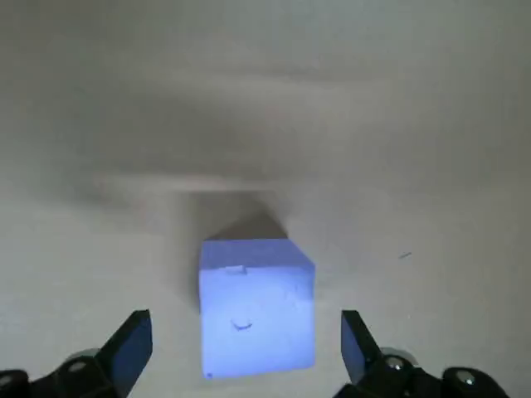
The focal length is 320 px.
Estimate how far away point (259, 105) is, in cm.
21.1
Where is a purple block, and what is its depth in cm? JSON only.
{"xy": [255, 307], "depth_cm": 16.0}
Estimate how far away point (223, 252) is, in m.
0.187
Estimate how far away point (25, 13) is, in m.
0.184
